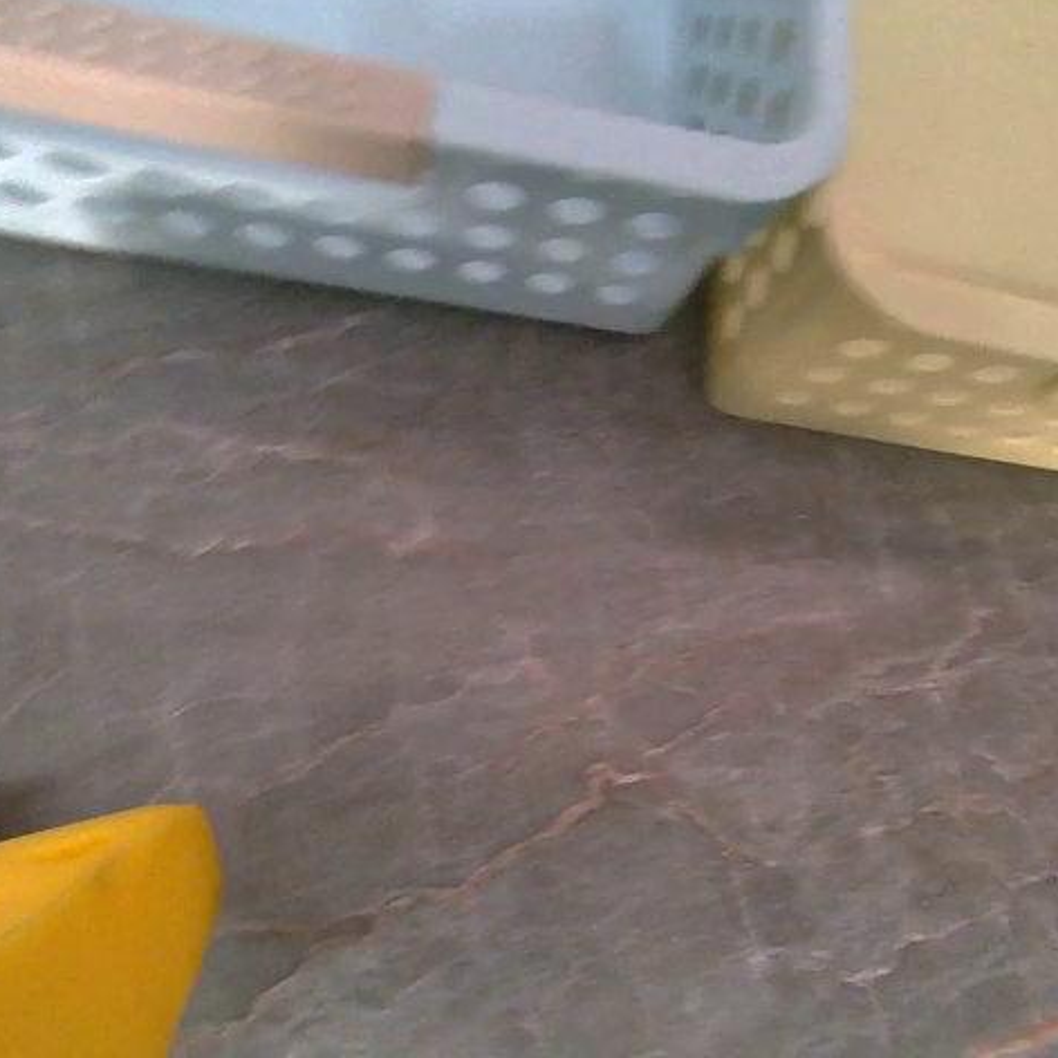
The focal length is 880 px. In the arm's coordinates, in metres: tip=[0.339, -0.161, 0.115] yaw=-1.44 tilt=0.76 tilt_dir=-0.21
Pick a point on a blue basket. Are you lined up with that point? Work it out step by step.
Blue basket: pixel (476, 162)
Spot straight below the gripper: (496, 802)
Error right in the picture ≈ -0.017 m
Error up in the picture ≈ 0.100 m
Picture right, in the arm's axes = (cos(yaw), sin(yaw)) = (cos(-1.44), sin(-1.44)) = (0.130, -0.991)
Picture up, in the arm's axes = (-sin(yaw), cos(yaw)) = (0.991, 0.130)
Move = error right * picture right + error up * picture up = -0.017 * (0.130, -0.991) + 0.100 * (0.991, 0.130) = (0.097, 0.030) m
Goal = tip + move = (0.339, -0.161) + (0.097, 0.030) = (0.436, -0.131) m
Distance to move = sqrt(0.097^2 + 0.030^2) = 0.102 m
Lined up (within 0.02 m)? 0.102 >= 0.02, so no
